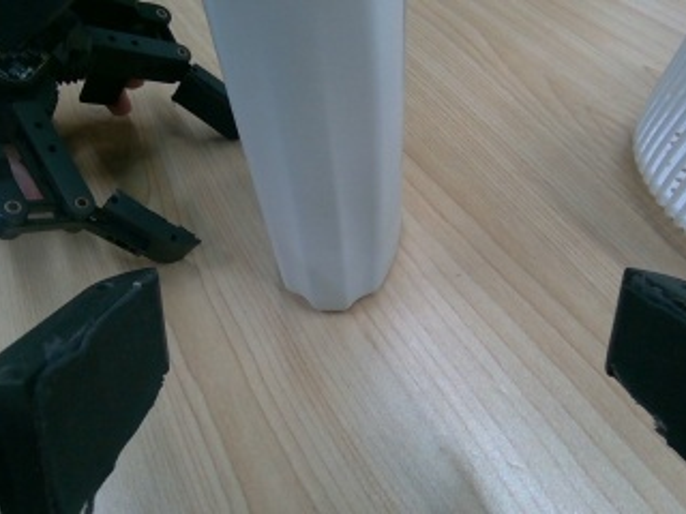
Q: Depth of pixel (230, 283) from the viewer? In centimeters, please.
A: 21 cm
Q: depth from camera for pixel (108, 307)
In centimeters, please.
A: 7 cm
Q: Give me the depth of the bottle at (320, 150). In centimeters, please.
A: 13 cm
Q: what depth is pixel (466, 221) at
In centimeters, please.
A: 22 cm
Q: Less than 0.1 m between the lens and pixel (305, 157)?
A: no
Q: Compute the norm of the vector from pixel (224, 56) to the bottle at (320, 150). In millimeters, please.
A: 35 mm
